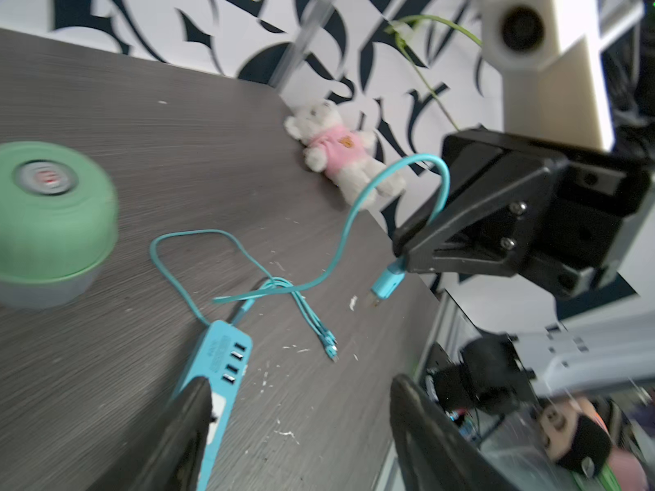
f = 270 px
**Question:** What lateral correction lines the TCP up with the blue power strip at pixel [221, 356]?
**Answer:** Left by 7.3 centimeters.

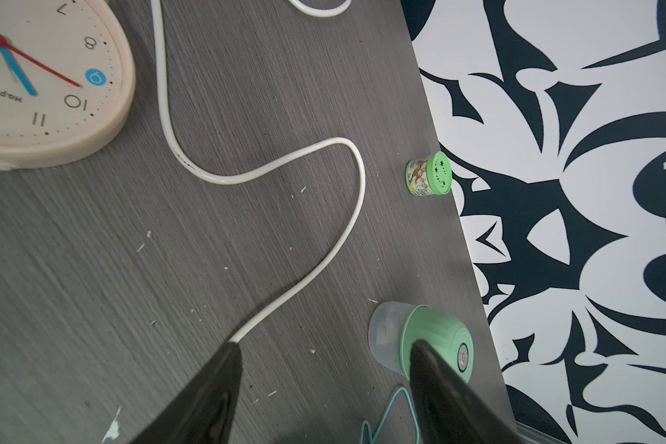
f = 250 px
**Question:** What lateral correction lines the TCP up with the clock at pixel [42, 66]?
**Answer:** Left by 16.2 centimeters.

